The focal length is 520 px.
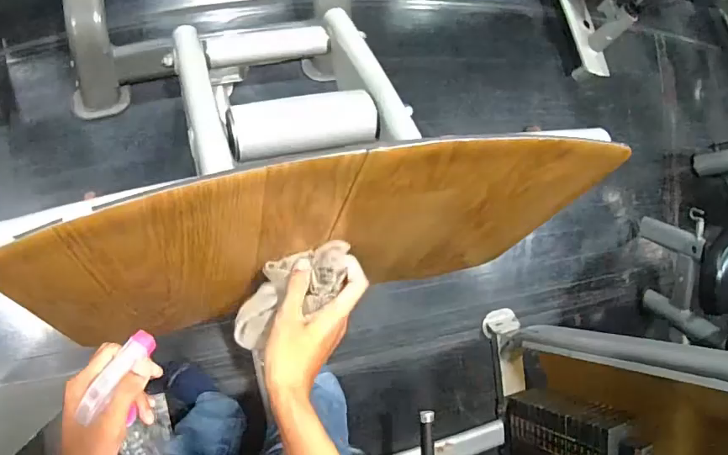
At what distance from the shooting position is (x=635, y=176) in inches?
62.86

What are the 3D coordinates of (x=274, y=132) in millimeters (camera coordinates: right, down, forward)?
(-82, -91, 483)

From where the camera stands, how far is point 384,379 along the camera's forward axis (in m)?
1.36

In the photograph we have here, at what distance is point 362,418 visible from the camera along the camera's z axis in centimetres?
138.1

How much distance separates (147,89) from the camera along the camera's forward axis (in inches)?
47.49

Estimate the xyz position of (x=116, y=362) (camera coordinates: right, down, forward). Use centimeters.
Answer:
(-18.7, 10.0, 34.9)

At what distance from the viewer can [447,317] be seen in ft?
4.55

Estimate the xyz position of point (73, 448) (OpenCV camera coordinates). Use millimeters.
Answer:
(-215, 163, 316)

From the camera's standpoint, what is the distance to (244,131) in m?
0.48

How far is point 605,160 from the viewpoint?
18.18 inches

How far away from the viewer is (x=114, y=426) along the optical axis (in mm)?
328

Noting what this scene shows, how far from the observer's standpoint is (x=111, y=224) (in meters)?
0.31
